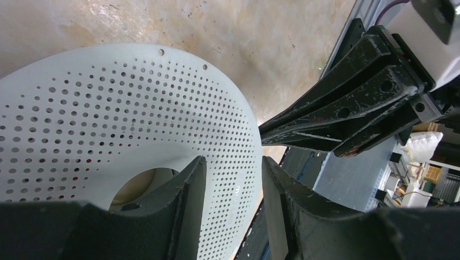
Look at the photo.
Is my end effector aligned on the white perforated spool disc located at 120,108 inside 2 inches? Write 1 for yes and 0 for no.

0

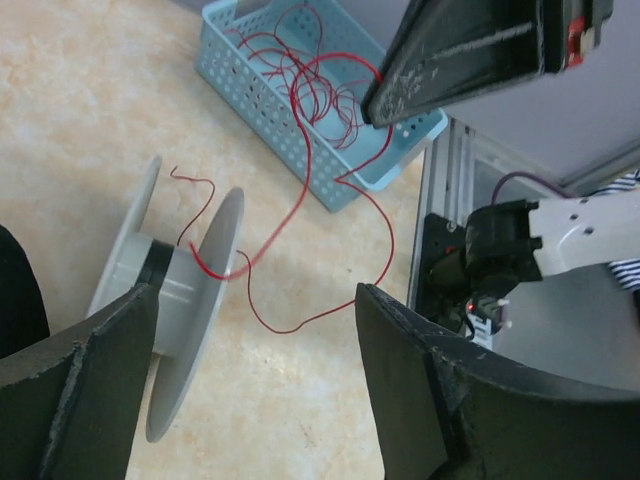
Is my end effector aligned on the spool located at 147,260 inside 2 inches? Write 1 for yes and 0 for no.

0

